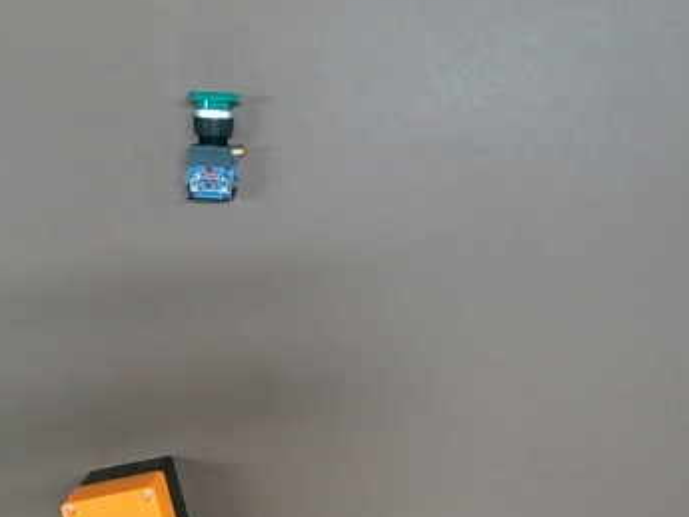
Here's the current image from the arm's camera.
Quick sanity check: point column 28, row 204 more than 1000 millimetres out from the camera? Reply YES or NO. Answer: NO
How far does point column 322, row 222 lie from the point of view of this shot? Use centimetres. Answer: Point column 322, row 222 sits about 60.0 centimetres away.
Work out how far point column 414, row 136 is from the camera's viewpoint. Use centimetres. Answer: Close to 59.1 centimetres.
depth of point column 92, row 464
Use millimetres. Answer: It's roughly 627 millimetres from the lens.
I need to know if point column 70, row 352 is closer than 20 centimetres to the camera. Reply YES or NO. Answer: NO
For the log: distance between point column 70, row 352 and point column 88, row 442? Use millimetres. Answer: They're about 76 millimetres apart.
